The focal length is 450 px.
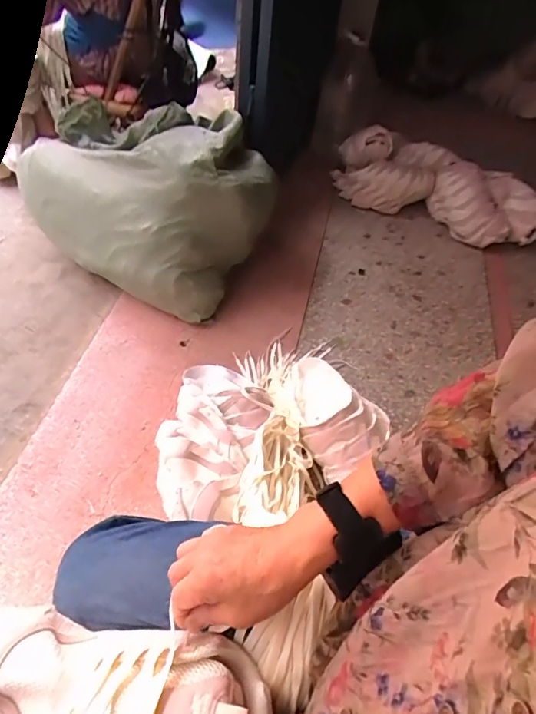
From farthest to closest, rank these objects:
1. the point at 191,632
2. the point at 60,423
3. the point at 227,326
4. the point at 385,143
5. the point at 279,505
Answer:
the point at 385,143
the point at 227,326
the point at 60,423
the point at 279,505
the point at 191,632

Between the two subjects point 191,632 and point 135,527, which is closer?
point 191,632

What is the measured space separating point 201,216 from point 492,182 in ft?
3.728

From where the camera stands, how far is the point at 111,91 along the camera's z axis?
1.440 metres

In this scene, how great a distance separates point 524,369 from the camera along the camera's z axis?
0.936ft

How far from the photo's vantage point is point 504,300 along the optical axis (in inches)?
56.28

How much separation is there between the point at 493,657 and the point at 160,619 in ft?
0.903

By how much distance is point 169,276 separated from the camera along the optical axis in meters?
1.089

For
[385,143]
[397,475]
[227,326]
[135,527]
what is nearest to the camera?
[397,475]

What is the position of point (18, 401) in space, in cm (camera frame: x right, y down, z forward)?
(-58.0, 10.4, 103.7)

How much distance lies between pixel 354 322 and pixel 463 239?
24.69 inches

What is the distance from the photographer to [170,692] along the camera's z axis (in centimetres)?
32.8

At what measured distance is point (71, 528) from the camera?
33.60 inches

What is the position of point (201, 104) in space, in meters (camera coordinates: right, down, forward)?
(-0.312, -1.185, 2.101)

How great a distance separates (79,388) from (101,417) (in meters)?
0.100

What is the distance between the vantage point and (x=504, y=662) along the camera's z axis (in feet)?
0.656

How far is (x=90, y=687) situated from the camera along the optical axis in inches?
12.88

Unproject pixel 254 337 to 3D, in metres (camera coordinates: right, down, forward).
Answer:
(-0.036, -0.053, 1.204)

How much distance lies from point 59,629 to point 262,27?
4.053 ft

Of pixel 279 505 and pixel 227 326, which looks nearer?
pixel 279 505

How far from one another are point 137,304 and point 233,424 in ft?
1.735

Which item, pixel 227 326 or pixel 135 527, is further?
pixel 227 326

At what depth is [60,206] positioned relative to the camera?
3.662ft
